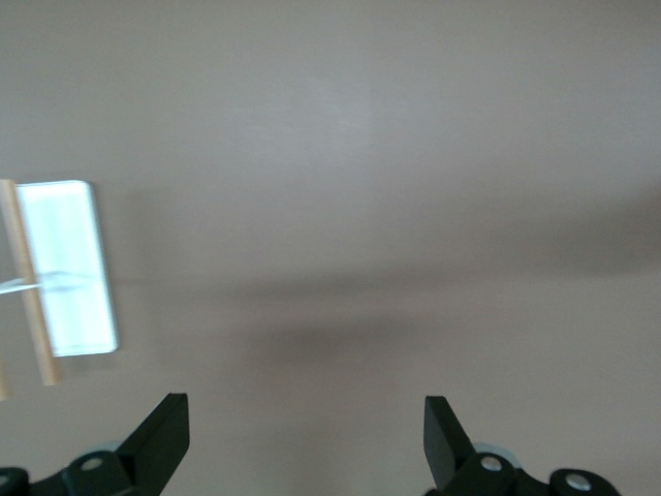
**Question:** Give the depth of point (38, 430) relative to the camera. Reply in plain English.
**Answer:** Around 59.0 cm.

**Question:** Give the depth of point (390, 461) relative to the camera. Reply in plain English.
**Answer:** Around 60.5 cm.

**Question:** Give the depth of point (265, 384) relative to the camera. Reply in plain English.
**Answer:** Around 58.2 cm.

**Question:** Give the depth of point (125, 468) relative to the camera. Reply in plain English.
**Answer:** Around 10.8 cm.

